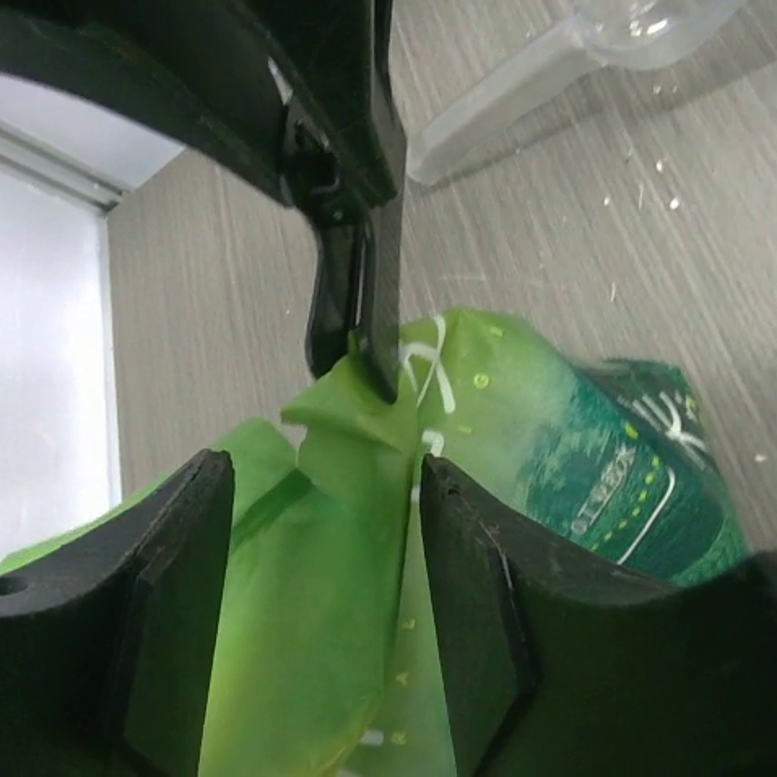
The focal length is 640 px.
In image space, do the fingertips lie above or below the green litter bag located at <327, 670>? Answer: above
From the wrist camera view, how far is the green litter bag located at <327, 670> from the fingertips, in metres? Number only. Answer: 0.048
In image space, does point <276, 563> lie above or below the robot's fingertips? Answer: below
